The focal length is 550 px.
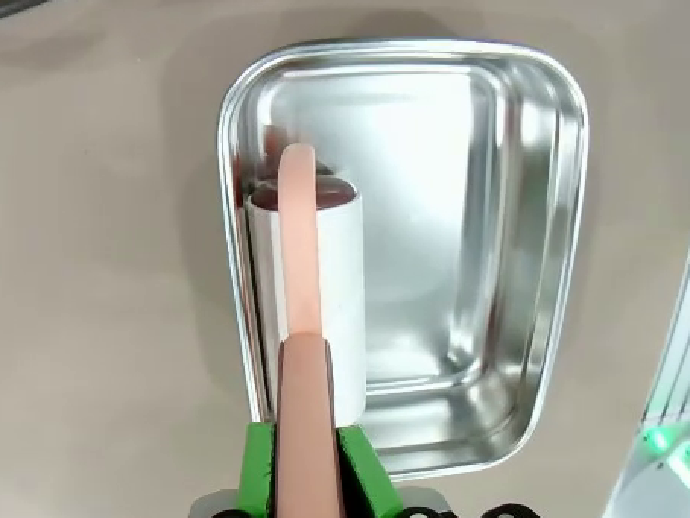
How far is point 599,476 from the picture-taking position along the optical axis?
0.346 m

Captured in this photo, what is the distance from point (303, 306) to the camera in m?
0.178

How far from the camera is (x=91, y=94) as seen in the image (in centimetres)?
20.7

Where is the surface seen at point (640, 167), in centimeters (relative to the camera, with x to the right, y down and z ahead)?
(15.0, -4.9, 25.2)

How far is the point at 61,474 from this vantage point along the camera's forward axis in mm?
287

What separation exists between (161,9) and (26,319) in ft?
0.535

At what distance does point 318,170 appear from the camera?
231 millimetres

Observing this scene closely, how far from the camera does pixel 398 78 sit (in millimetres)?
219

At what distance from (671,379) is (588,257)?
1.170ft

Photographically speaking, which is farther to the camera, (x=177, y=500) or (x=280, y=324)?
(x=177, y=500)

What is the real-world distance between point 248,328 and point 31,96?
13.8 centimetres

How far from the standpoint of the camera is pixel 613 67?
0.752 ft

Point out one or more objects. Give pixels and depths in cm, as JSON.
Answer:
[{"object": "roller", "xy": [335, 283], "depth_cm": 19.7}, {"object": "pan", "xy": [552, 240], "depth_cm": 21.1}]

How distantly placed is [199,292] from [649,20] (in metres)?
0.253

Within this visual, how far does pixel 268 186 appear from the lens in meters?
0.204

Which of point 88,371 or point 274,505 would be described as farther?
point 88,371

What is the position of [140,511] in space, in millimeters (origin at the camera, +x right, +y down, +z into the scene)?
(-128, 158, 305)

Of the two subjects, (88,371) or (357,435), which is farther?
(88,371)
